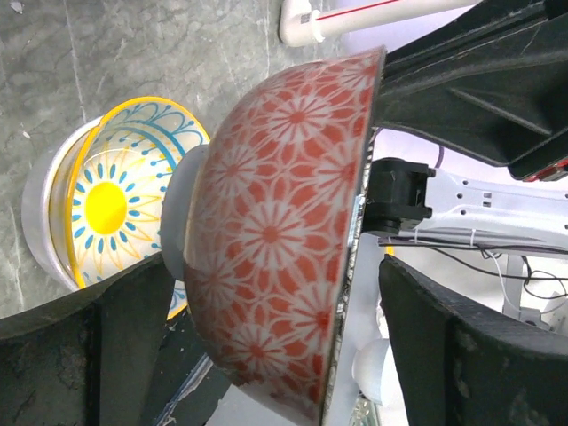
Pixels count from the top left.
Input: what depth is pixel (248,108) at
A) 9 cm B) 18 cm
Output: A
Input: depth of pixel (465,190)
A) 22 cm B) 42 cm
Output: B
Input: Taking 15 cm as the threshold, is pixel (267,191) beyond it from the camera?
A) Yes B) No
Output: B
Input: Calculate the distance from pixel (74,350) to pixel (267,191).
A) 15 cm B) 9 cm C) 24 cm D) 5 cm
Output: D
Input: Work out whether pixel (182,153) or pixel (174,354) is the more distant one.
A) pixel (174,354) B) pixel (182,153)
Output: A
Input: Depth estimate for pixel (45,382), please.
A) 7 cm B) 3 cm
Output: A
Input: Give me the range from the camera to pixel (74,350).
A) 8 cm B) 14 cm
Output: A
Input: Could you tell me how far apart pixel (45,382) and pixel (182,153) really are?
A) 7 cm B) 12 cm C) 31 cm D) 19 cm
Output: D
